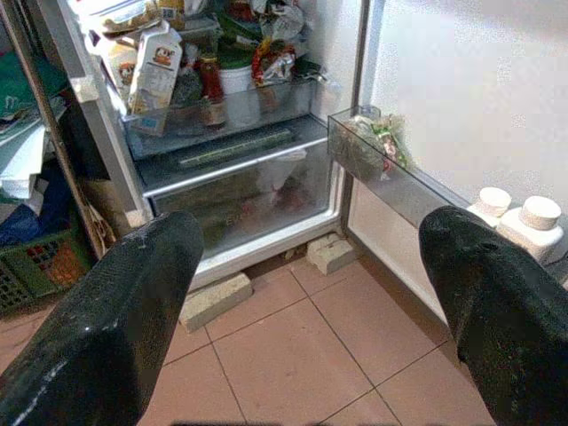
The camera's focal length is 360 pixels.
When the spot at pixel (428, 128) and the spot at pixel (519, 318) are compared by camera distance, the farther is the spot at pixel (428, 128).
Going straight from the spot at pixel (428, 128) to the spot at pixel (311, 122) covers 34.7cm.
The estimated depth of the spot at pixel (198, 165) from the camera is 77.1cm.
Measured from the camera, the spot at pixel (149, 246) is 7.3cm away.
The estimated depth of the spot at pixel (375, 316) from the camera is 89.4cm.
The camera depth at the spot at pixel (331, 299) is 93.1cm.
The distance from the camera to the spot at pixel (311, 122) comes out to 90.3cm.
